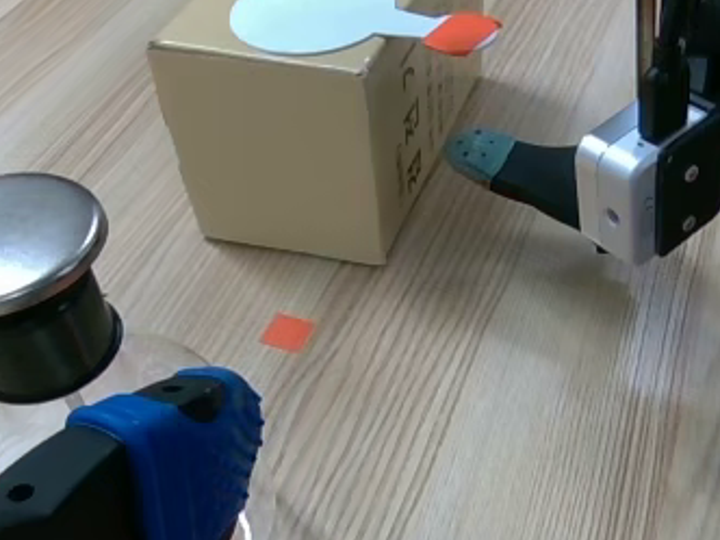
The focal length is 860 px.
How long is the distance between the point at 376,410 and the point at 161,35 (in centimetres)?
17.8

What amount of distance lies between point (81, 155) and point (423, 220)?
0.202m

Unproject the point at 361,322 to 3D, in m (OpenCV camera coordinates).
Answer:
(0.001, 0.024, 0.386)

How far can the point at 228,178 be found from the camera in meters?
0.401

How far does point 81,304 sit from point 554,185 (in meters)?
0.212

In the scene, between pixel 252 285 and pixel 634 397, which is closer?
pixel 634 397

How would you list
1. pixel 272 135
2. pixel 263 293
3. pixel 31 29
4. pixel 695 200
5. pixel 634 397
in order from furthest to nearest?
pixel 31 29
pixel 263 293
pixel 272 135
pixel 634 397
pixel 695 200

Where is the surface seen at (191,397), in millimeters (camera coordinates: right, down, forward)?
(-22, 17, 112)

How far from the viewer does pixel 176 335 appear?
39.0 cm

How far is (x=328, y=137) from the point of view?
36.5 cm

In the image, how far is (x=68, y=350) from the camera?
215mm

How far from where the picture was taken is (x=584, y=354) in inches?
14.15

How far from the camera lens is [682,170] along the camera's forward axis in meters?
0.250

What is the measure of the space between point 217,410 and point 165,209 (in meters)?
0.353

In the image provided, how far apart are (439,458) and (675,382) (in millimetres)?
105

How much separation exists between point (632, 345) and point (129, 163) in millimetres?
289

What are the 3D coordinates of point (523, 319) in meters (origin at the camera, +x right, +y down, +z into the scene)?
(0.073, 0.023, 0.377)

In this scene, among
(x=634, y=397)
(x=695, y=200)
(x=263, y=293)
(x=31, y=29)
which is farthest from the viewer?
(x=31, y=29)

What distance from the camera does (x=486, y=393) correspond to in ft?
1.147

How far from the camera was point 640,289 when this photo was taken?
1.260 feet

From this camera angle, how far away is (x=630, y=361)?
35.4 cm

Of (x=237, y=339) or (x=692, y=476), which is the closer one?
(x=692, y=476)

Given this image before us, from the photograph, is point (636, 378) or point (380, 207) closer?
point (636, 378)
